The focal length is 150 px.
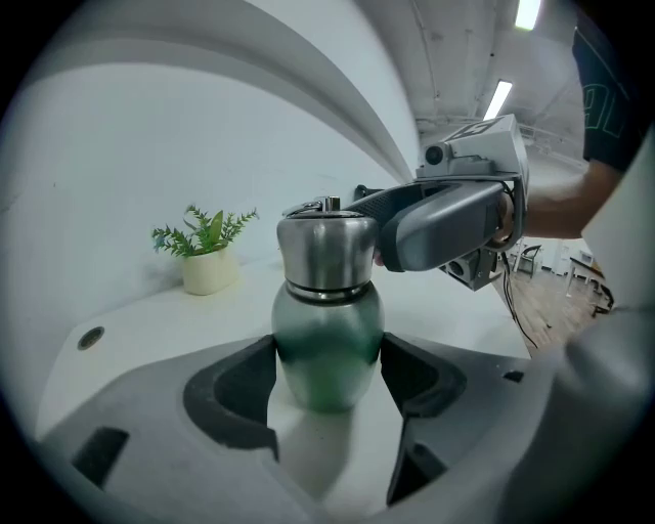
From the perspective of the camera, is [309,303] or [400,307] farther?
[400,307]

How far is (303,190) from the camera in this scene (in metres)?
0.571

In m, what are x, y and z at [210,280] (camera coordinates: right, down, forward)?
(-0.223, 0.038, 0.256)

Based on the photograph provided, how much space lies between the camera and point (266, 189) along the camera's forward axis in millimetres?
445

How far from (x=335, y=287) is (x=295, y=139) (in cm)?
63.1

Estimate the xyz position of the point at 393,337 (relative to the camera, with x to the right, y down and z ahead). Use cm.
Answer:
(3.7, 4.2, 7.5)

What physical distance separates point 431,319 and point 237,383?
9.38 inches

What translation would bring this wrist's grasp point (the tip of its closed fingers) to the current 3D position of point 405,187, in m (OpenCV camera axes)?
(0.065, -0.121, 0.014)

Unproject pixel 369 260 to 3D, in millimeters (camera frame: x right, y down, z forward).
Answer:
(20, 0, 69)

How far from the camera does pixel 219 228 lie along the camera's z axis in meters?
0.295

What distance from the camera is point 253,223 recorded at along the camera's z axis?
1.430 feet

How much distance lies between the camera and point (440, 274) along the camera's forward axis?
331 mm

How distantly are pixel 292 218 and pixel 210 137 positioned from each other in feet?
1.490

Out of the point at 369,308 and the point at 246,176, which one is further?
the point at 246,176

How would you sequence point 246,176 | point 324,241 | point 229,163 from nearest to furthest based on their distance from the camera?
point 324,241 < point 229,163 < point 246,176

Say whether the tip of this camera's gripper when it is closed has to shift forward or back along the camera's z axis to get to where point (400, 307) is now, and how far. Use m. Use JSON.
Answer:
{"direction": "forward", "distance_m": 0.115}

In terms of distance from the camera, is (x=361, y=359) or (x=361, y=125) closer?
(x=361, y=359)

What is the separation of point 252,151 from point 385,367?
0.548m

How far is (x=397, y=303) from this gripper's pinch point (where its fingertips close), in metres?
0.168

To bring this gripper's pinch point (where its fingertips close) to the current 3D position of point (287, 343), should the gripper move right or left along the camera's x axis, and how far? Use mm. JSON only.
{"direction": "left", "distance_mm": 28}

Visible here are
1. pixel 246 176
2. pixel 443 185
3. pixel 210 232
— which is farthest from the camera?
pixel 246 176

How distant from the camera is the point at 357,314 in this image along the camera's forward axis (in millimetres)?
67

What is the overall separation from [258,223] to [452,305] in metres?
0.523

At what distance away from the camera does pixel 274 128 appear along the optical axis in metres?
0.403

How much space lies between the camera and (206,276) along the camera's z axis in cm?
25.1

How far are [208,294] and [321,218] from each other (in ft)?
1.028

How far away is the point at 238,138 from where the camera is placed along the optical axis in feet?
1.080
